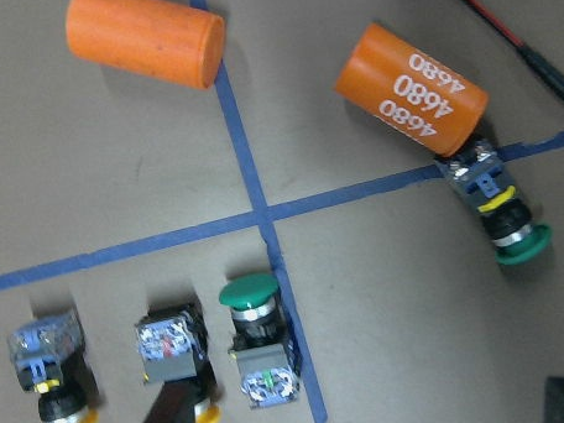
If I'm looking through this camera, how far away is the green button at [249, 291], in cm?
35.9 cm or so.
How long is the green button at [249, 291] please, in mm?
Somewhere around 37 mm.
